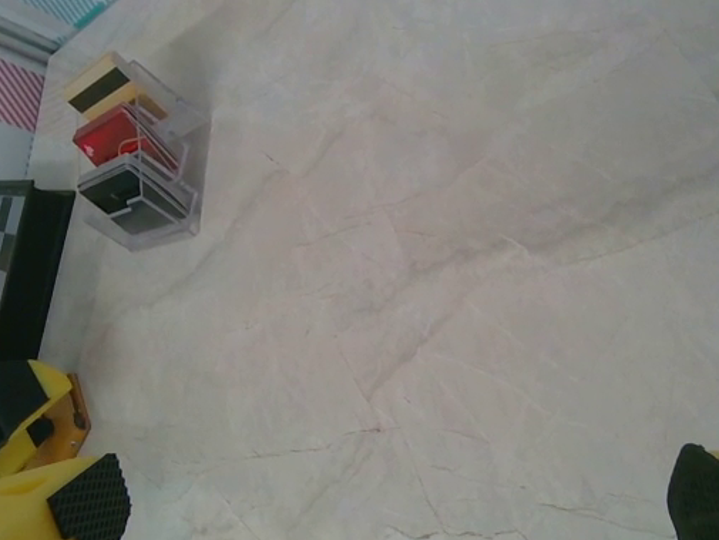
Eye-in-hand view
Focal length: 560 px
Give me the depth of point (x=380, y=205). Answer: 0.306 m
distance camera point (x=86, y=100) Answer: 0.442 m
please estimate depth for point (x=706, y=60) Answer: 0.204 m
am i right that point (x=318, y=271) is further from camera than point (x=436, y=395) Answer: Yep
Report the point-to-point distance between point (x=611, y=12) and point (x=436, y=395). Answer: 0.186 m
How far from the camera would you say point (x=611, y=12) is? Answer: 0.234 m
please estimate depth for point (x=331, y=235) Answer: 0.329 m
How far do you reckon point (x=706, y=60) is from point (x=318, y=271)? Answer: 0.216 m
